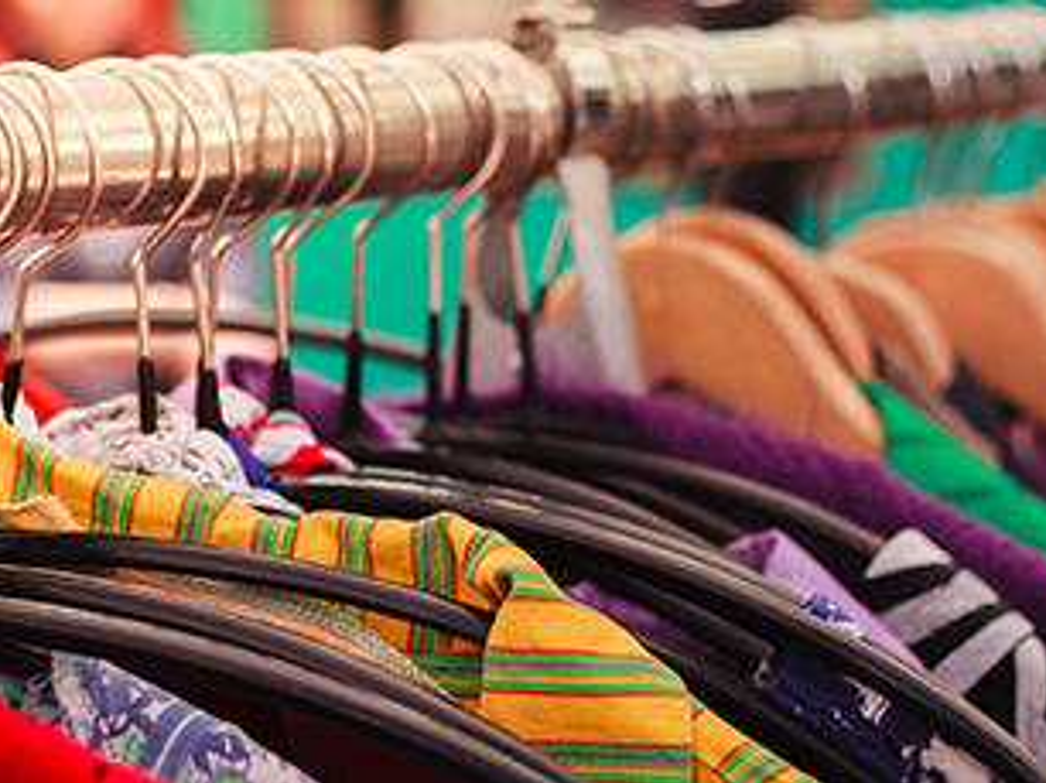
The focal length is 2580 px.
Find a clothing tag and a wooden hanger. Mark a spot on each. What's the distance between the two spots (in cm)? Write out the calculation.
Clothing tag: pixel (599, 292), depth ≈ 68.9 cm
Wooden hanger: pixel (736, 340), depth ≈ 73.8 cm
Difference across the image ≈ 4.4 cm
Depth difference = 73.8 − 68.9 = 4.9 cm
Total distance = √(difference across the image² + depth difference²) = √(4.4² + 4.9²) = 6.6 cm
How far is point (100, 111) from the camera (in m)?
0.544
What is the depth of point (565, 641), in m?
0.519
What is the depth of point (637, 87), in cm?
69.7
